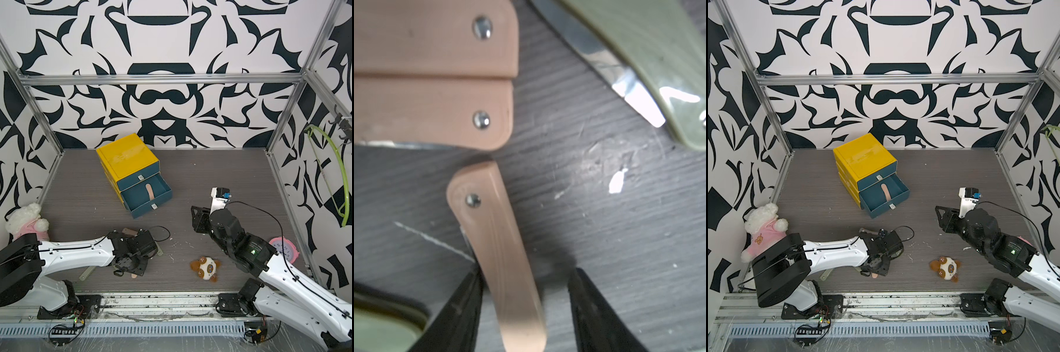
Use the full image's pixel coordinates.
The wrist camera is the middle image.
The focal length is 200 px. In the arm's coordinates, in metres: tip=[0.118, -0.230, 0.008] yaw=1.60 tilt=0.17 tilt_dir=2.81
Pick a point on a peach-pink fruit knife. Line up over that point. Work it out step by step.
Peach-pink fruit knife: at (496, 243)
Where the gripper would land: (523, 280)
Gap right in the picture ~ -0.011 m
Gap up in the picture ~ 0.026 m
Picture right, in the arm's axes = (cos(yaw), sin(yaw)) = (cos(1.60), sin(1.60)) = (-0.029, 1.000)
Picture up, in the arm's axes = (-sin(yaw), cos(yaw)) = (-1.000, -0.029)
Move = gap right * picture right + gap up * picture up = -0.011 * (-0.029, 1.000) + 0.026 * (-1.000, -0.029) = (-0.026, -0.012) m
Target = tip + move = (0.118, -0.230) + (-0.026, -0.012) = (0.092, -0.242) m
Distance to move = sqrt((-0.026)**2 + (-0.012)**2) = 0.029 m
Lined up to begin with (within 0.02 m)? 0.029 >= 0.02, so no
